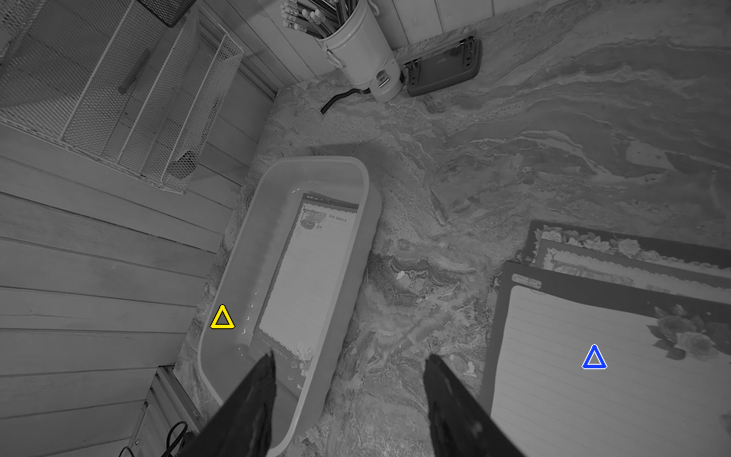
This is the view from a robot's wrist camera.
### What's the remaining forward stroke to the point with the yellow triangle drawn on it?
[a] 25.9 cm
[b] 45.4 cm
a

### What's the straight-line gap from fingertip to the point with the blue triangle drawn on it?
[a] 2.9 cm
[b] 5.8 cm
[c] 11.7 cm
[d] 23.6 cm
d

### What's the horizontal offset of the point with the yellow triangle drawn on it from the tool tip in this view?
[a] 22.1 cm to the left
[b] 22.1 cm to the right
a

